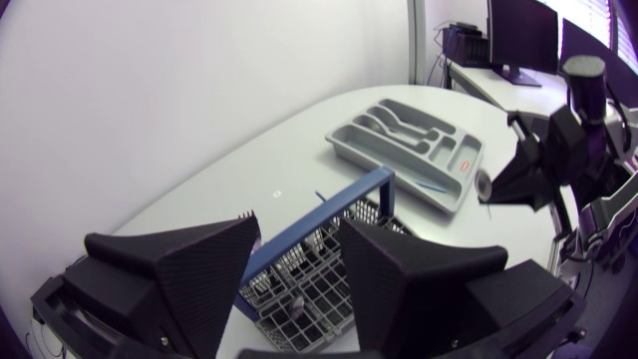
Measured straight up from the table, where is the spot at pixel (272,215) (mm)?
around 0 mm

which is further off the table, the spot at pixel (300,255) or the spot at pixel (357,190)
the spot at pixel (357,190)

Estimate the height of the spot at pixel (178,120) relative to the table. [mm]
around 173 mm

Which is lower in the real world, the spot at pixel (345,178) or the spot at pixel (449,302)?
the spot at pixel (345,178)

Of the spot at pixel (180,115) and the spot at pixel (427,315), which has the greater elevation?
the spot at pixel (427,315)

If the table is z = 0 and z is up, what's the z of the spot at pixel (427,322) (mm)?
around 321 mm

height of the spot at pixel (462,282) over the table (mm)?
around 332 mm

